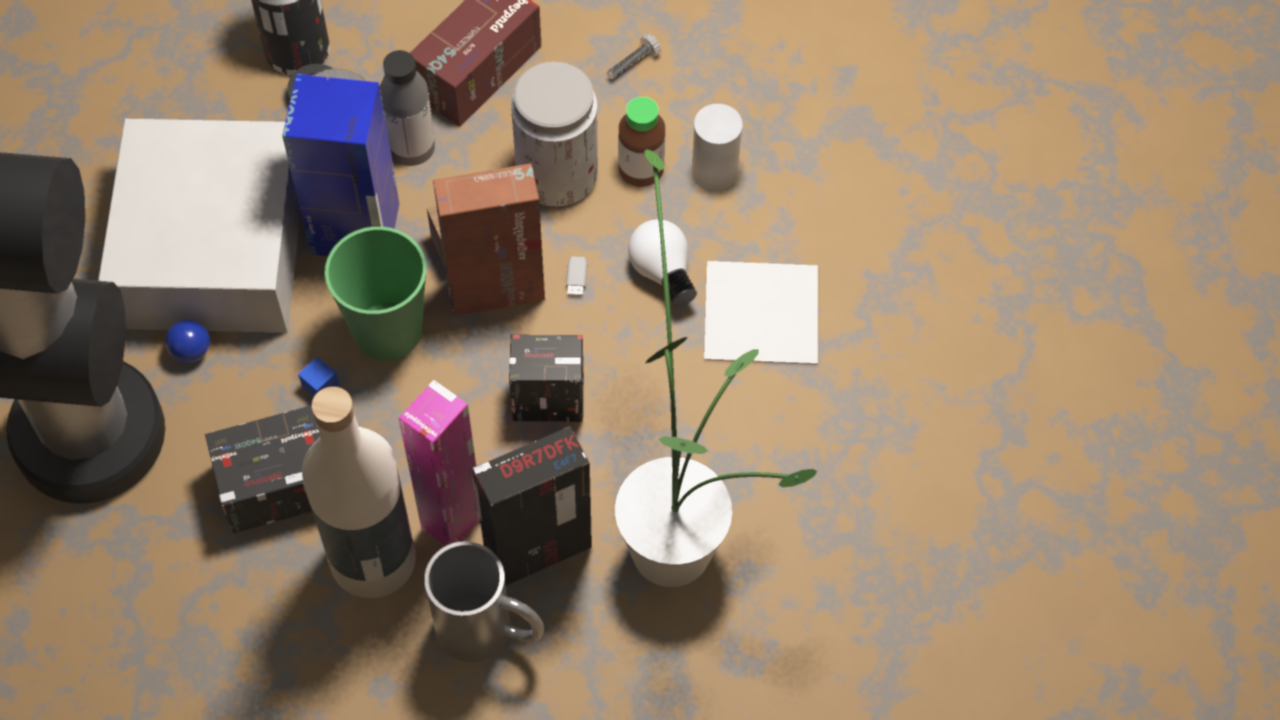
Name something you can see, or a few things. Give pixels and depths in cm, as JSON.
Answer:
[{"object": "bulb", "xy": [651, 261], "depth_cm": 193.9}, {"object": "bottle", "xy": [406, 110], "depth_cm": 195.6}]

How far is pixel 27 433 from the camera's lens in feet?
6.10

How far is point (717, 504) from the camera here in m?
1.77

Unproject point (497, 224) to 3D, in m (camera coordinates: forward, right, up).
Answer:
(1.834, -0.125, 0.119)

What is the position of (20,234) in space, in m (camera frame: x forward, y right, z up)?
(1.540, -0.458, 0.093)

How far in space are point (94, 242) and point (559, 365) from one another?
0.49 m

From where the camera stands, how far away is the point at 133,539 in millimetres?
1850

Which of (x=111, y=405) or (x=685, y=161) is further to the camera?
(x=685, y=161)

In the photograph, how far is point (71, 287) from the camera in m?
1.68

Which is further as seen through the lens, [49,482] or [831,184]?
[831,184]

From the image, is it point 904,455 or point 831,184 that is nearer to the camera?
point 904,455

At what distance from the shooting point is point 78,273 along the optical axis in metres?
1.98

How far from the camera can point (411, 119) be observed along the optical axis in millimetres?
1970

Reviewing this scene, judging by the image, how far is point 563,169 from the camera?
6.416 feet

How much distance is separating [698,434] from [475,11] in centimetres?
57.0

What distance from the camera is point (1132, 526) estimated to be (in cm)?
186.6

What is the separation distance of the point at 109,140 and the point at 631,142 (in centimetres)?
52.0

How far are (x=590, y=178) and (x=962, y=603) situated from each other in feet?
1.76
